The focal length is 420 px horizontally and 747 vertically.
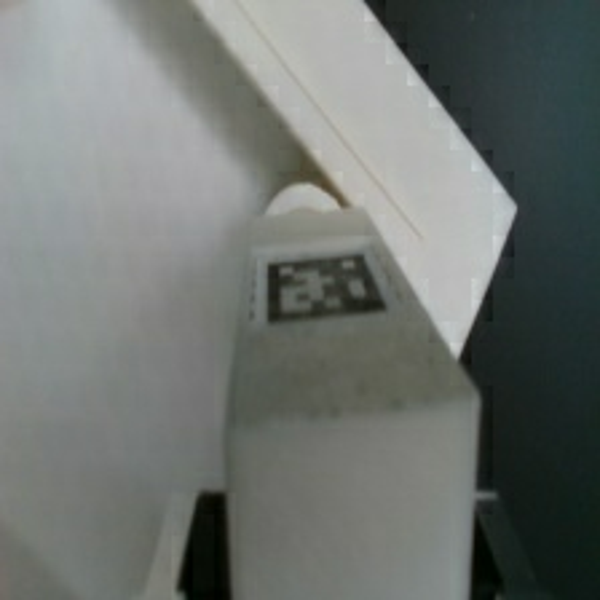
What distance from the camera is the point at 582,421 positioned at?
160mm

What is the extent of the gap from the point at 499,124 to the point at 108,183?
0.446ft

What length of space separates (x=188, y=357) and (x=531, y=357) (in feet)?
0.411

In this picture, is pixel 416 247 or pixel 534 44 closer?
pixel 416 247

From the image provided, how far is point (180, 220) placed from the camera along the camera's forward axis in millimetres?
146

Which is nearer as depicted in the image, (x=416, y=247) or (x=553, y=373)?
(x=416, y=247)

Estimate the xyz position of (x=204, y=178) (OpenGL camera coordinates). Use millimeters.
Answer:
(-34, 23, -145)

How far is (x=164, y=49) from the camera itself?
14.1 centimetres

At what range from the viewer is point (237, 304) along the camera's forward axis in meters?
0.149

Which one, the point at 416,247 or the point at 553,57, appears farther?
the point at 553,57

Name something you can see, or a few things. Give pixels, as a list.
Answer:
- leg (336, 403)

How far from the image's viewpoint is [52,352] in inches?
5.81

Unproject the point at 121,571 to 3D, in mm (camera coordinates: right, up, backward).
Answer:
(-67, -57, -155)

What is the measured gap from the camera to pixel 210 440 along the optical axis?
152mm

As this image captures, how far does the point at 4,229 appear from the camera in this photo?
14.4cm

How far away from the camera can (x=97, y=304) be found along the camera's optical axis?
0.147 metres

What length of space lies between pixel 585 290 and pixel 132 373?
6.49 inches

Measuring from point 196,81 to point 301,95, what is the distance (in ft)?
0.141
